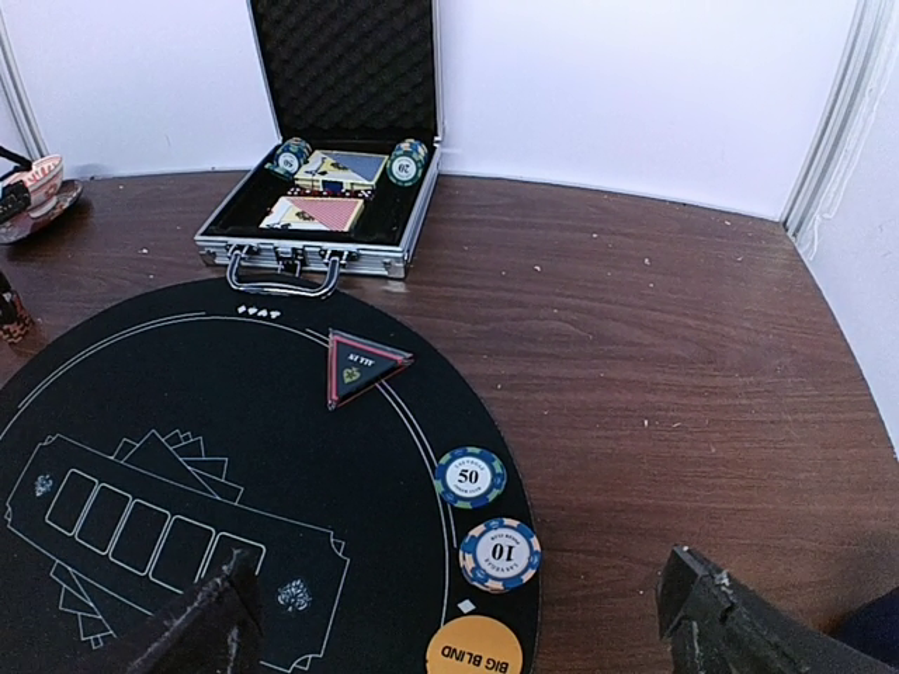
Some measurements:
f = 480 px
Please report the left/right offset of the red-edged black triangle from the gripper.
For the fingers to line up with the red-edged black triangle, the hand should shift 7.0 cm left.
How far is the red-edged black triangle beyond where the jaws currently end, along the gripper axis?
Measured along the approach axis, the fingertips are short of the red-edged black triangle by 23.2 cm.
